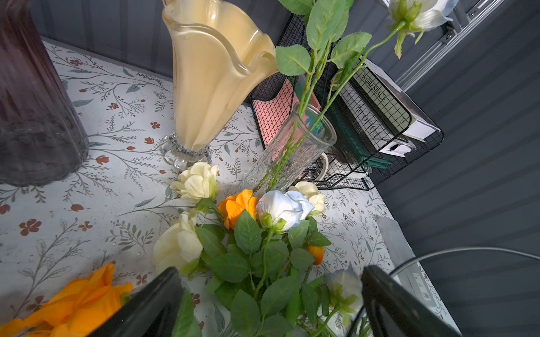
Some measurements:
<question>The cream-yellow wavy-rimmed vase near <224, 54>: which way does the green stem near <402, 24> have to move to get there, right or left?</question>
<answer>left</answer>
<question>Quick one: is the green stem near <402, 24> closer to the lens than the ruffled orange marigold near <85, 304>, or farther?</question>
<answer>farther</answer>
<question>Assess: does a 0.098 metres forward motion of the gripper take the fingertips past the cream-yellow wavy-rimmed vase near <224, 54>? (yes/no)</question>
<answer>No</answer>
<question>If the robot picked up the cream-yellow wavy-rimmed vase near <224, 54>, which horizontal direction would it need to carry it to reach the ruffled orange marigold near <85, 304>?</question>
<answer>left</answer>
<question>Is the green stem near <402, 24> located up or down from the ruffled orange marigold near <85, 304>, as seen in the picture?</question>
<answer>up</answer>
